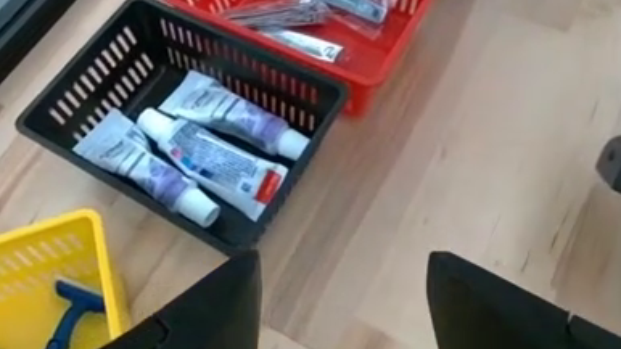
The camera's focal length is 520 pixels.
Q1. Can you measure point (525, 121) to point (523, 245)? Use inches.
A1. They're about 3.3 in apart.

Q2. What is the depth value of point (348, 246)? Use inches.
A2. Roughly 11.8 in.

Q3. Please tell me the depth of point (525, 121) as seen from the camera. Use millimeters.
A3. The depth is 332 mm.

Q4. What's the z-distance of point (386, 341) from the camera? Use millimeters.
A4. Around 276 mm.

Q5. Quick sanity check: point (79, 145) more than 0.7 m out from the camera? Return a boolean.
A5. false

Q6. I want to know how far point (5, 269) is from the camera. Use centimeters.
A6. Its depth is about 26.3 cm.

